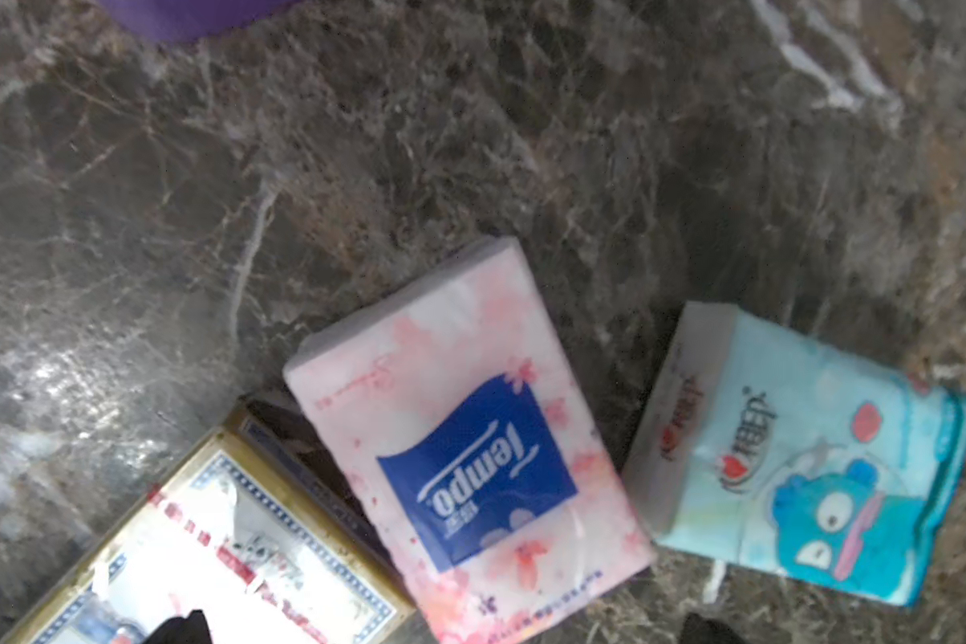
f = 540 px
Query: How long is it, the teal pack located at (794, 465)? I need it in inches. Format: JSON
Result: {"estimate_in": 2.9}
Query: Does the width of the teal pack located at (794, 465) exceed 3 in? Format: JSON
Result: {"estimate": false}
